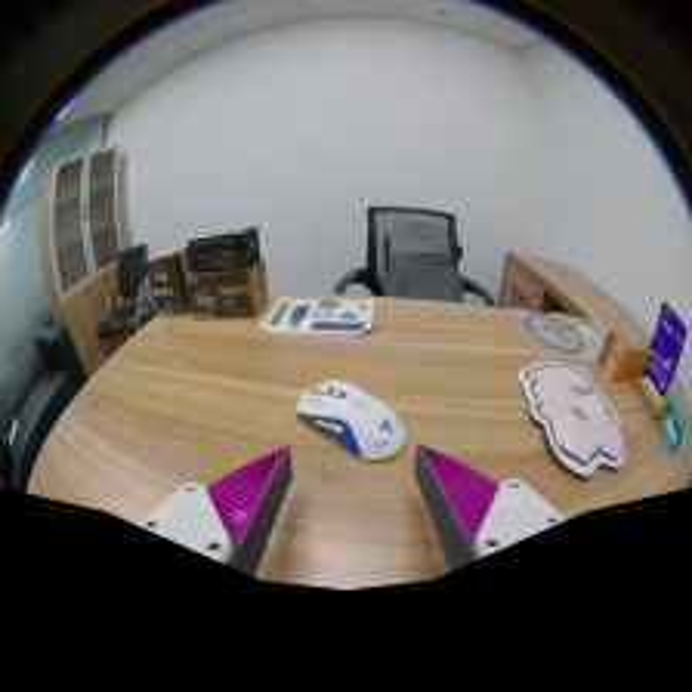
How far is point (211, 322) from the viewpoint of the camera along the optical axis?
58.7 centimetres

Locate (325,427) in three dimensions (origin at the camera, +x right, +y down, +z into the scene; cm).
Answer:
(-2.5, 9.9, 31.5)

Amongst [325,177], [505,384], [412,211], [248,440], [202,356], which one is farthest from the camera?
[325,177]

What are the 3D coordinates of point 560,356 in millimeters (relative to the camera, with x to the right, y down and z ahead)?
(477, 26, 459)

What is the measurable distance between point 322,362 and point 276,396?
10.6 centimetres

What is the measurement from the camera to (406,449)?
1.008 feet

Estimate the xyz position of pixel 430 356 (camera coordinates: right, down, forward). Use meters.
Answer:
(0.152, 0.021, 0.471)

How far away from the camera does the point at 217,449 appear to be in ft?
0.981

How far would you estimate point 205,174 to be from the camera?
148.5cm

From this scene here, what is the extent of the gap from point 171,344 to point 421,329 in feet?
1.796

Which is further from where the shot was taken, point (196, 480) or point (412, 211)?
point (412, 211)

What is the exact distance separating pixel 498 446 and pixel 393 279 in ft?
3.218

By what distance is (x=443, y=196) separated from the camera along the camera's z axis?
1.377 metres

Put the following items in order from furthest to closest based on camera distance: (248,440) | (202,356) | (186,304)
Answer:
(186,304)
(202,356)
(248,440)

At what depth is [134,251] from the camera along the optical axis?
1.713m

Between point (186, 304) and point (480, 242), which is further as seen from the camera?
point (480, 242)

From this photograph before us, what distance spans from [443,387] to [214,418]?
0.346m

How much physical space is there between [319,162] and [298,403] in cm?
158.7

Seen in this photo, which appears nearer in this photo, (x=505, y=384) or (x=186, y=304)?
(x=505, y=384)

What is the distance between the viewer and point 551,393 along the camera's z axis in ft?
1.181

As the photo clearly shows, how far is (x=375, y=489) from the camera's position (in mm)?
263

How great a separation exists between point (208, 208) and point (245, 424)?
1.936 m

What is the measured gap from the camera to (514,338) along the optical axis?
1.735 ft
